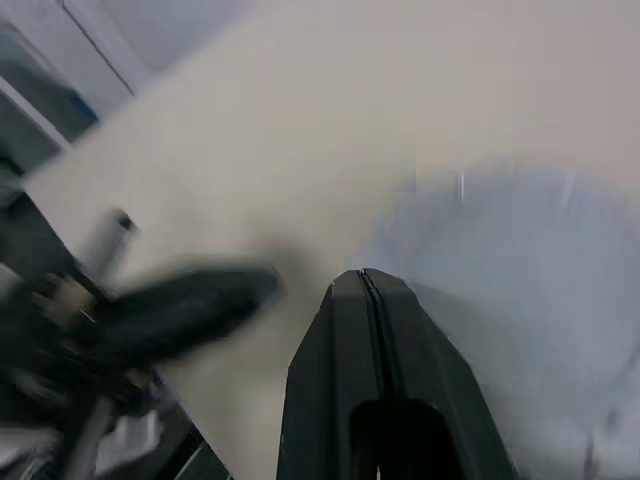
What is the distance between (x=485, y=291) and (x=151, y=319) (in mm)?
114

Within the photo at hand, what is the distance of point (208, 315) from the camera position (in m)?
0.141

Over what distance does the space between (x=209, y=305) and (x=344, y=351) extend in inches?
3.46

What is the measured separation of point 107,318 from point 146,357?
2.1 cm

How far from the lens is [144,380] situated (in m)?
0.163

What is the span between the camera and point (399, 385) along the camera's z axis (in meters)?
0.060

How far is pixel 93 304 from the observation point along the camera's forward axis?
15.0 cm

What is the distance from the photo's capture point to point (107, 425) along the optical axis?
151mm

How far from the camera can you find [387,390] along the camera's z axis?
61mm

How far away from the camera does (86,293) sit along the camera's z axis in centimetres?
15.3

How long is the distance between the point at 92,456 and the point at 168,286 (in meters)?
0.067

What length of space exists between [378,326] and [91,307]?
12.5cm

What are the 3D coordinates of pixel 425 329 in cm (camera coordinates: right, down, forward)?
(1.9, 1.6, 6.9)

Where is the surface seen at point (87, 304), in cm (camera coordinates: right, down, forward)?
(-8.7, 2.5, 15.0)

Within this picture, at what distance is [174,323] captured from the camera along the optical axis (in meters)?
0.143

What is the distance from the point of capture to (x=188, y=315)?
0.142 metres

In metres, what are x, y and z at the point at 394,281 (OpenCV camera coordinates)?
(0.017, 0.009, 0.083)
